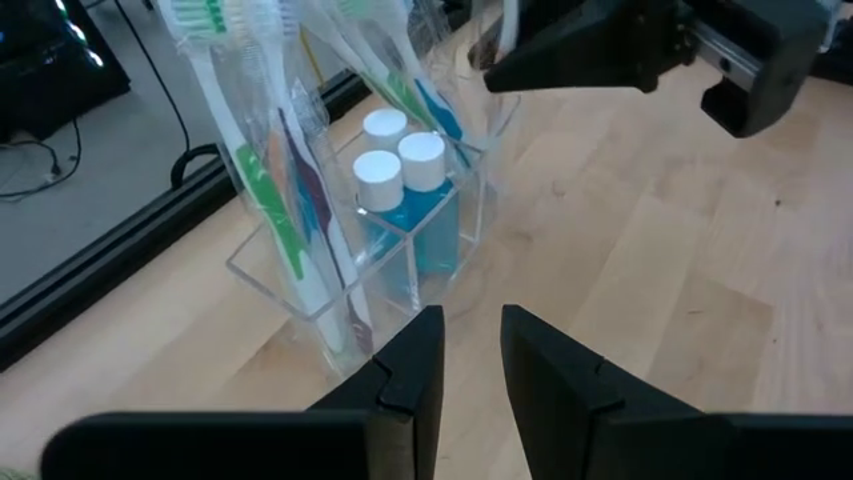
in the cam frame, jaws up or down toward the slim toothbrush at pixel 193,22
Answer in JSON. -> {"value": "up"}
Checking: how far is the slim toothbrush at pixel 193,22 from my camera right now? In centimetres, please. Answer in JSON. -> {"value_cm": 12.6}
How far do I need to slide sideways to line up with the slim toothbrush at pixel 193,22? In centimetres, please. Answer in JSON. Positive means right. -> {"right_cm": -8.0}
